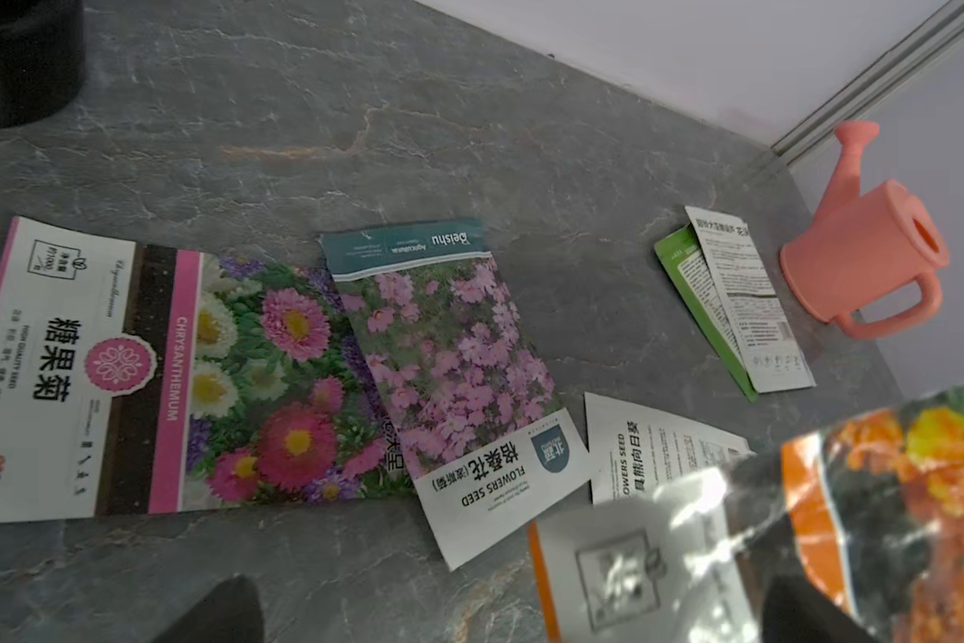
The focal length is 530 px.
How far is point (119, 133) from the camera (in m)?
0.263
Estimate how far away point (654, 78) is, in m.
0.615
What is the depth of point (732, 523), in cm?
11.0
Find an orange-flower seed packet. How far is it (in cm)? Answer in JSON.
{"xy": [883, 539], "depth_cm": 11.6}
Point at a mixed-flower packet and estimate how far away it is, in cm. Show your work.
Position in the image: (148, 374)
Edges: (160, 246), (174, 511)
Apparent size = √((174 - 160)² + (511 - 246)²) = 265 px
Actual size ≈ 11.3 cm
Distance from the camera = focal length × actual size / apparent size = 530 × 11.3 / 265 = 22.6 cm
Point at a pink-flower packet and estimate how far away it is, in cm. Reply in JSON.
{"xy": [450, 366], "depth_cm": 30.1}
